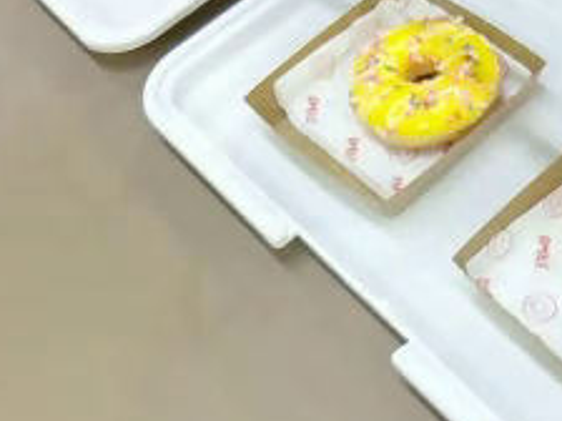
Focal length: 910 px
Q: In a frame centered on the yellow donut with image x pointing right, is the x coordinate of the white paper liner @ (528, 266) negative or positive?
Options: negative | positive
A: positive
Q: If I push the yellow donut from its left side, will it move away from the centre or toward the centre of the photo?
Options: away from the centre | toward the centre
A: away from the centre
